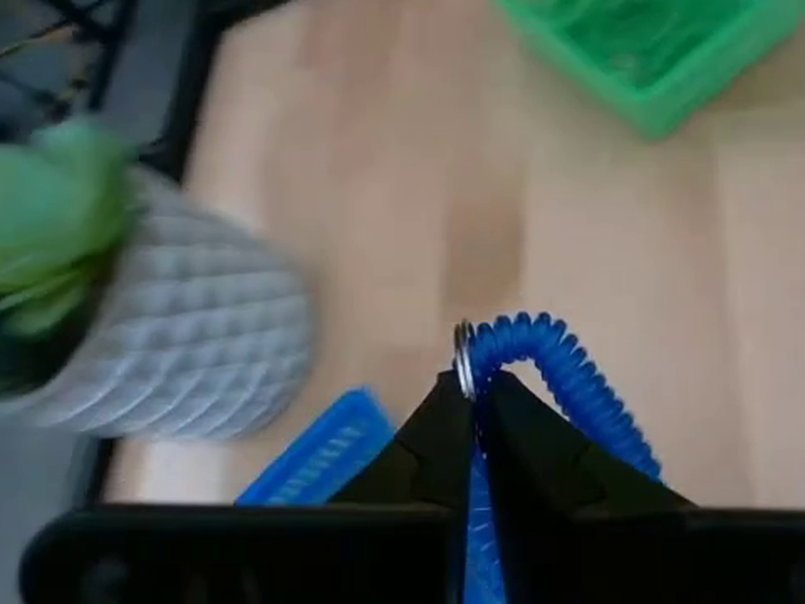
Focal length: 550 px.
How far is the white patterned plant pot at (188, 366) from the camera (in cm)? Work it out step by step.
True size ≈ 12.2 cm
Opposite edges: (115, 435), (247, 233)
Size in pixels = sqrt((247 - 115)^2 + (435 - 233)^2) = 241 px
Distance = focal length * true size / size in pixels = 550 * 12.2 / 241 = 27.8 cm
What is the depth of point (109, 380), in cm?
23.0
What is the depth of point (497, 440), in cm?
8.6
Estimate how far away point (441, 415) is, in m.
0.084
